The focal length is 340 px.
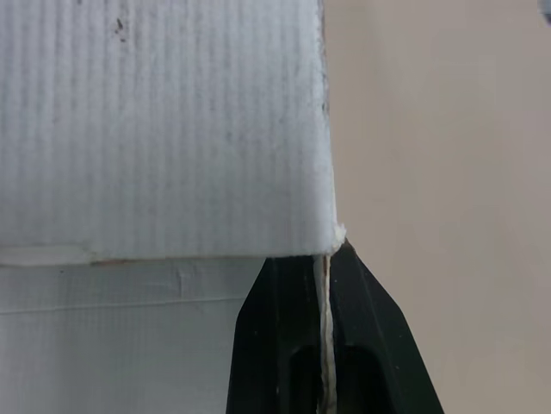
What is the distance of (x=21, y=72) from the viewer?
3.49 inches

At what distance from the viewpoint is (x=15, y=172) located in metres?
0.089

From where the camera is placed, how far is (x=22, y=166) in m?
0.089

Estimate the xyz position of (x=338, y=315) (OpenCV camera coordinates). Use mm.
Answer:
(11, 20, 63)

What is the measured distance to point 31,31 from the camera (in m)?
0.091

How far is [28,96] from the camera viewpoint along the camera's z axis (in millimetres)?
88

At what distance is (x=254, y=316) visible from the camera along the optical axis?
0.066 meters

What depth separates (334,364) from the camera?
0.206 feet

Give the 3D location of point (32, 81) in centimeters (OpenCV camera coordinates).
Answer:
(-6.4, -3.3, 8.8)

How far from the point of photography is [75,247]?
0.285 ft

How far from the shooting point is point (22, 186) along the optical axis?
0.089 metres
